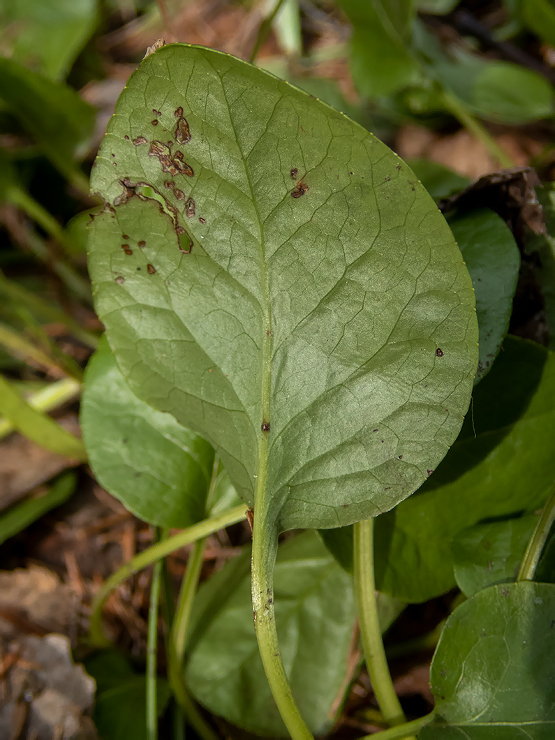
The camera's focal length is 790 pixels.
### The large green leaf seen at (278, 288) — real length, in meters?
about 0.061 m

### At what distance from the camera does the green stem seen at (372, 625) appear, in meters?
about 0.108 m

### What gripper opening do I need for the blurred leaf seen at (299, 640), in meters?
about 0.031 m

